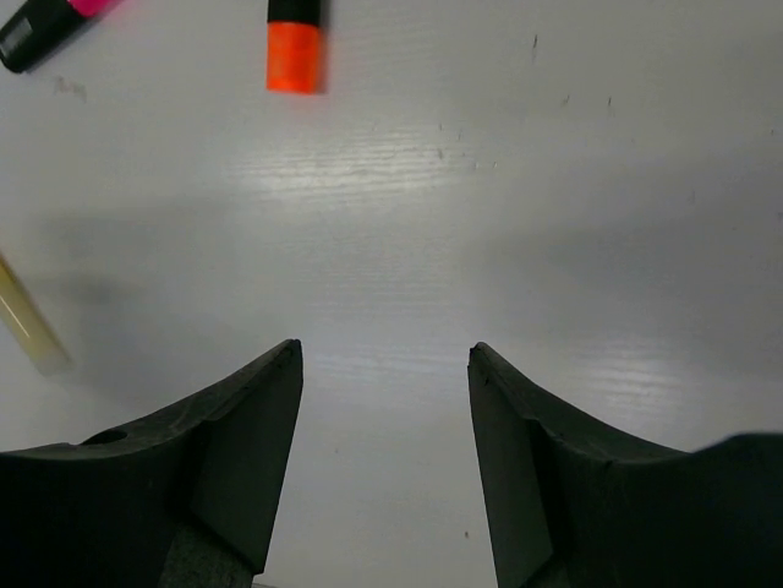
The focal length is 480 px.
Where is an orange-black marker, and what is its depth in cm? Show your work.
Position in the image: (295, 43)
Edge pixels: (268, 46), (321, 47)
Size in the image = √((321 − 268)² + (47 − 46)²) = 53 px
True size ≈ 2.6 cm
Distance from the camera = focal length × true size / size in the image = 480 × 2.6 / 53 = 23.5 cm
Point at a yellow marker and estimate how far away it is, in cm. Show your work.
Position in the image: (20, 312)
Edge pixels: (9, 327), (36, 309)
Size in the image = √((36 − 9)² + (327 − 309)²) = 32 px
True size ≈ 2.3 cm
Distance from the camera = focal length × true size / size in the image = 480 × 2.3 / 32 = 34.5 cm
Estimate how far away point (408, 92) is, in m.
0.24
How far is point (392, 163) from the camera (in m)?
0.26
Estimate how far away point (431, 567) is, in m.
0.33
